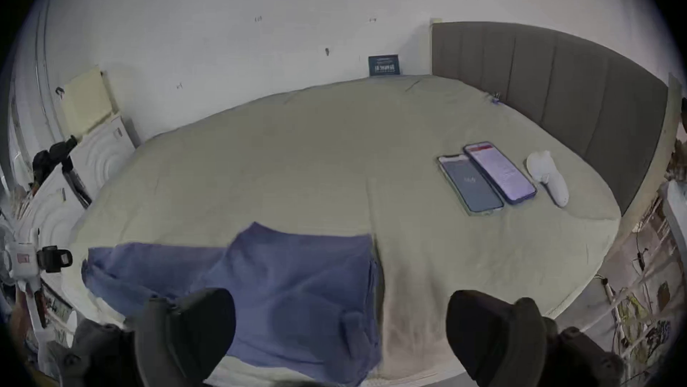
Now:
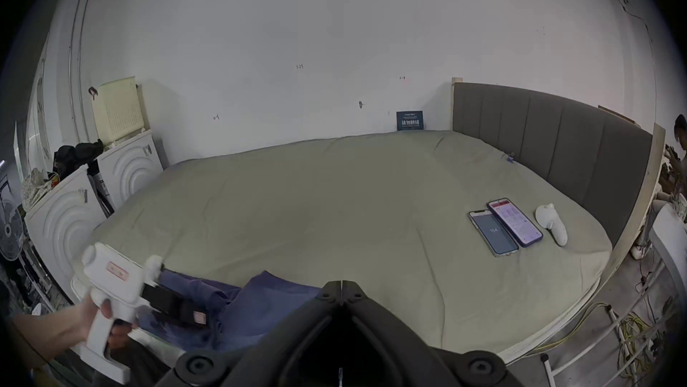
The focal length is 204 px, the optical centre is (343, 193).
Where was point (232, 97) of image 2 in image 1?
[193, 63]
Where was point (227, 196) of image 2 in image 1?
[180, 164]
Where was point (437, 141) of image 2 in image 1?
[411, 84]
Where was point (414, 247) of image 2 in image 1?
[358, 201]
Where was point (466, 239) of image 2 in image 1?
[431, 190]
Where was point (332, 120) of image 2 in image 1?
[297, 71]
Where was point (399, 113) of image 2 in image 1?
[371, 58]
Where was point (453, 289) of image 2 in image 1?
[404, 259]
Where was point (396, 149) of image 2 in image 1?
[363, 93]
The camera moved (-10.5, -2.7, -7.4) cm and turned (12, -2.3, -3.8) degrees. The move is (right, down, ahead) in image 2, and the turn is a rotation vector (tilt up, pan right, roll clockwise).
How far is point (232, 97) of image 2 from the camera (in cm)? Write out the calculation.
Match in image 1: (193, 63)
Lens distortion: too large to triangulate
Depth by eye ≈ 110.1 cm
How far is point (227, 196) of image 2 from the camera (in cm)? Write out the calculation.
Match in image 1: (180, 164)
Lens distortion: too large to triangulate
Depth by eye ≈ 63.4 cm
